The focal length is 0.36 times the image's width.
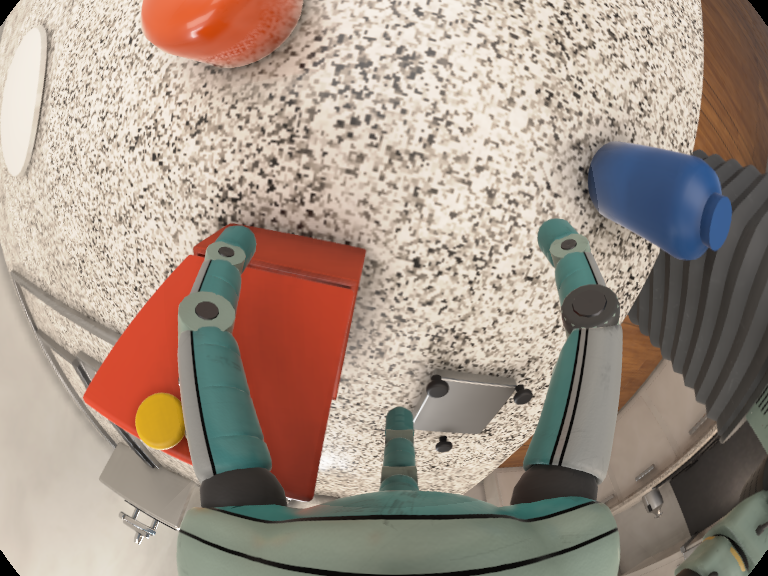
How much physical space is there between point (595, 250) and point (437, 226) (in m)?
0.155

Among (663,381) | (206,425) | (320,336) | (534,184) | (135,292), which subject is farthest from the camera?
(663,381)

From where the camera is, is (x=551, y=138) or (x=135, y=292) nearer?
(x=551, y=138)

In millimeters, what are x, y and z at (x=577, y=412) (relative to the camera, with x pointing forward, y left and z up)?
(44, -40, -26)

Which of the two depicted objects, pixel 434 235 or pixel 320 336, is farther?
pixel 434 235

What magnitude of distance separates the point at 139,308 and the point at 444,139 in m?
0.382

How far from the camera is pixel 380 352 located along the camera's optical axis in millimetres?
267

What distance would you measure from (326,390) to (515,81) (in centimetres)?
22.6

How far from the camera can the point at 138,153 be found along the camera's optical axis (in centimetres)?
16.9

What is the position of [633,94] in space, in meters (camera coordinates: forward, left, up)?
(0.130, -0.216, 0.167)

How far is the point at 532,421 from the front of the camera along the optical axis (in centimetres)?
33.2

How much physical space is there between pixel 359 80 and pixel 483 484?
329.2 centimetres

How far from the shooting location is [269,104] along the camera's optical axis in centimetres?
16.0

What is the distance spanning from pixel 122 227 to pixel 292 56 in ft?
0.814

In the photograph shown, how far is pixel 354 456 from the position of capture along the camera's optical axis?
0.381m

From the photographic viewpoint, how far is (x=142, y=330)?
0.337ft

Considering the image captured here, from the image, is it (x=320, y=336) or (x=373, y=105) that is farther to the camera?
(x=373, y=105)

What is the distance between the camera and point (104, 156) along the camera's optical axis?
0.164m

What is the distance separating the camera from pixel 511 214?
19.6 cm

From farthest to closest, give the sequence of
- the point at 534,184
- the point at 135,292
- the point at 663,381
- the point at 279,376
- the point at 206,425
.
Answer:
1. the point at 663,381
2. the point at 135,292
3. the point at 534,184
4. the point at 279,376
5. the point at 206,425

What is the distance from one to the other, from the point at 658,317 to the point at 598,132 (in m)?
0.458

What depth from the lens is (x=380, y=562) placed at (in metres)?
0.016

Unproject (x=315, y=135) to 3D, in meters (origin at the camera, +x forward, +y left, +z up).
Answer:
(0.173, 0.048, 0.107)
